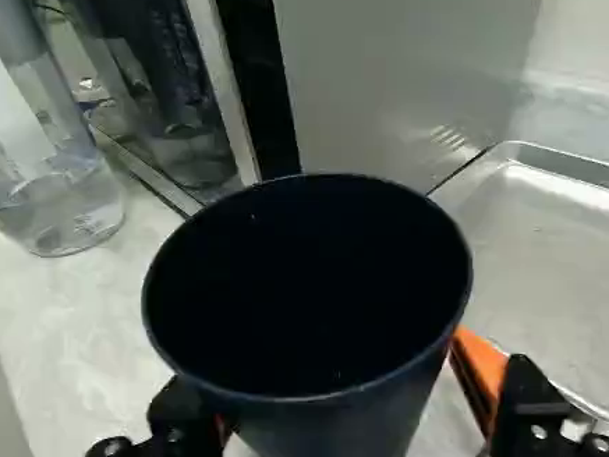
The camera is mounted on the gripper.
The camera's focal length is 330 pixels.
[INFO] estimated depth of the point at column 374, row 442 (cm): 8.8
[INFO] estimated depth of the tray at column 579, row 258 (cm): 27.9
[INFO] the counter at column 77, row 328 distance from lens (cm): 31.4
